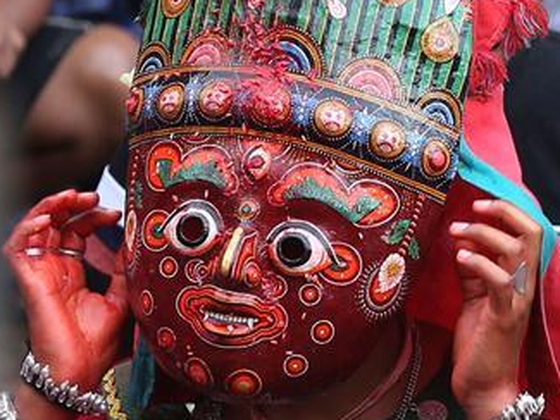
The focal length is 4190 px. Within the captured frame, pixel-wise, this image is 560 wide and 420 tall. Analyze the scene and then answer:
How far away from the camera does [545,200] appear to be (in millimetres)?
5864

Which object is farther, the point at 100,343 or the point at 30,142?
the point at 30,142

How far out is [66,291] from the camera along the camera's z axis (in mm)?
5058

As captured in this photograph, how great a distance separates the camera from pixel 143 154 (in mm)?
4835

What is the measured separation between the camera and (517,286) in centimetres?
462

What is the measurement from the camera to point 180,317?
466cm

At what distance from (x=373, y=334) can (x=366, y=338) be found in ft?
0.07

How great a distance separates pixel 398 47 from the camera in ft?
15.6

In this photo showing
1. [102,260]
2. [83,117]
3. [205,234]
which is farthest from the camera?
[83,117]

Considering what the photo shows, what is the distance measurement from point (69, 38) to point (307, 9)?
320 cm

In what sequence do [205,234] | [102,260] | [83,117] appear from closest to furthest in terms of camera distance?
[205,234], [102,260], [83,117]

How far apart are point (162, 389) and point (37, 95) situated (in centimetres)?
271

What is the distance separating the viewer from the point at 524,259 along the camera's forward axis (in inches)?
182

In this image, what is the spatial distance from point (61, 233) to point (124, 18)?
3.34 metres

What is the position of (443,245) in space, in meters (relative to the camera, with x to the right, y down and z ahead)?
(0.19, 0.04, 4.86)

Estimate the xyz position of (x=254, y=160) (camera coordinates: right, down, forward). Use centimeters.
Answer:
(-3, -5, 464)

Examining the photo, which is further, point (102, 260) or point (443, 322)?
point (102, 260)

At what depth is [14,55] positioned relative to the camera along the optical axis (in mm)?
7555

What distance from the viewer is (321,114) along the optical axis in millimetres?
4657

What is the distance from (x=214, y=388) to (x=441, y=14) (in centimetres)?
50

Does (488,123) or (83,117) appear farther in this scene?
(83,117)

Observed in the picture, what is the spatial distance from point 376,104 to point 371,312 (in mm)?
234

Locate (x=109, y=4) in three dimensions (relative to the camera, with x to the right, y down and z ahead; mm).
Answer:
(-344, -415, 8432)
